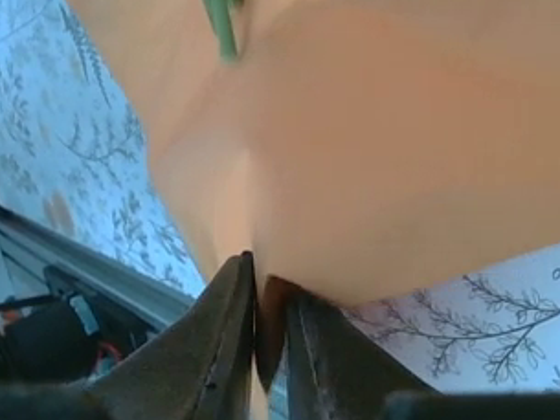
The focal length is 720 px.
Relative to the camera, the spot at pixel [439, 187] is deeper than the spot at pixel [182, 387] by 12 cm.
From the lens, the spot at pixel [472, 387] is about 23 cm away.
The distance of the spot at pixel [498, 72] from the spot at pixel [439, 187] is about 4 cm.
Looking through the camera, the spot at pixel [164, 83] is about 32 cm away.
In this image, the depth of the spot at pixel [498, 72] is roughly 18 cm.
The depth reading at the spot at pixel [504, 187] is 19 cm.
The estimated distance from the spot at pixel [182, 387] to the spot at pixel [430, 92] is 13 cm.
